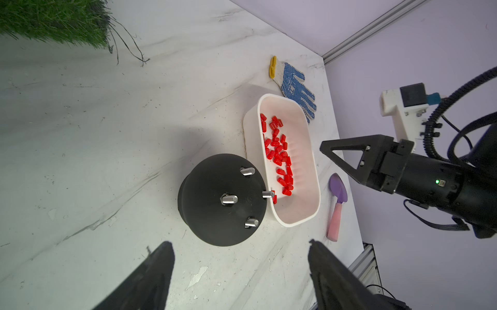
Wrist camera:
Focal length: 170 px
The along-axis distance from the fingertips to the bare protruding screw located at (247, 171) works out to 11.7 cm.
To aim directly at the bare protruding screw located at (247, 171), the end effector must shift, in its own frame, down.
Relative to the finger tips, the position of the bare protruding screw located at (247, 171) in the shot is higher.
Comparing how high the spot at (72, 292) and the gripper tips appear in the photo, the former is lower.
